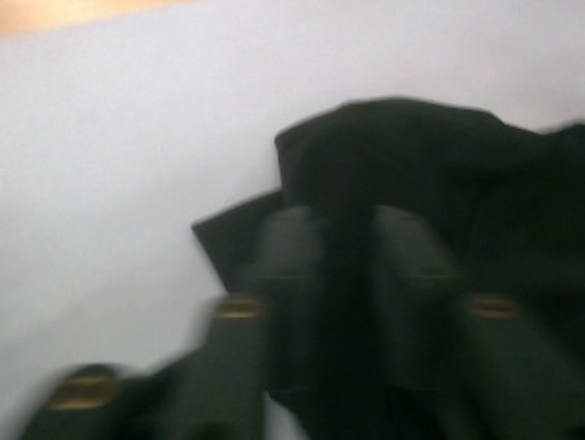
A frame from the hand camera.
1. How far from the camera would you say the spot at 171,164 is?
23.3 centimetres
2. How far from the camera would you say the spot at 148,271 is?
19.3 centimetres
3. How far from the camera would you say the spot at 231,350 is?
6.3 centimetres
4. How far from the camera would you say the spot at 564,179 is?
20.2 centimetres
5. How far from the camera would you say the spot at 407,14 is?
36.7 centimetres
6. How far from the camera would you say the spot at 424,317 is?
7.2 centimetres
